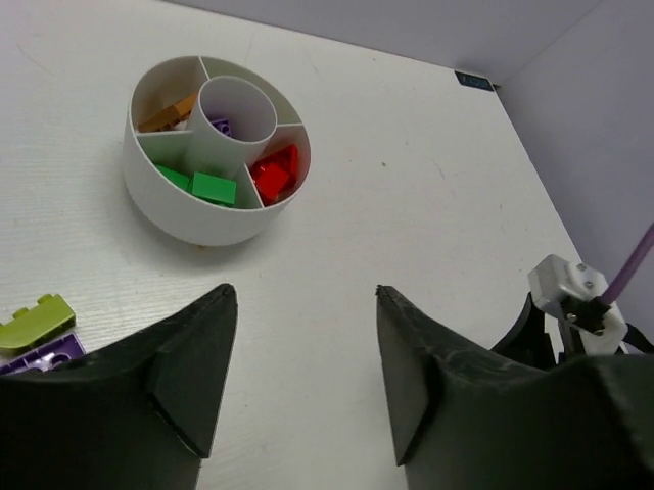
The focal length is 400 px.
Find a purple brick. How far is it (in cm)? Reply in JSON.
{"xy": [64, 349], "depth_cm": 27.1}
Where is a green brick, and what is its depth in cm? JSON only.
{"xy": [215, 189], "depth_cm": 29.5}
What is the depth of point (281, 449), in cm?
33.5
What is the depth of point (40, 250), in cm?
30.5
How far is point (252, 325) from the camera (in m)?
0.366
